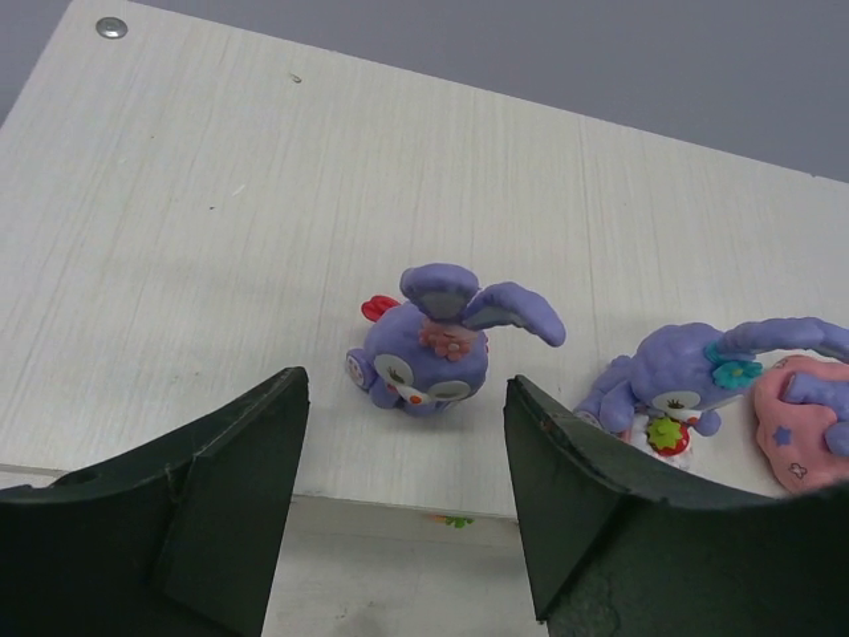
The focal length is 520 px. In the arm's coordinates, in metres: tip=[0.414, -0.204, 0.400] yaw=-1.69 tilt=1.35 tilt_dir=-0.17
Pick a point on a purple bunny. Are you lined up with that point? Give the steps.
Purple bunny: at (687, 368)
Going straight down, the gripper lands at: (404, 384)
Gap right in the image ≈ 0.084 m
Gap up in the image ≈ 0.008 m
Image right, in the arm's axes = (cos(yaw), sin(yaw)) = (cos(-1.69), sin(-1.69)) = (-0.119, -0.993)
Image up, in the arm's axes = (-sin(yaw), cos(yaw)) = (0.993, -0.119)
Move = gap right × image right + gap up × image up = 0.084 × (-0.119, -0.993) + 0.008 × (0.993, -0.119) = (-0.002, -0.084) m
Goal = tip + move = (0.414, -0.204) + (-0.002, -0.084) = (0.412, -0.288) m
Distance to move = √((-0.002)² + (-0.084)²) = 0.084 m
Lined up (within 0.02 m)? 0.084 ≥ 0.02, so no
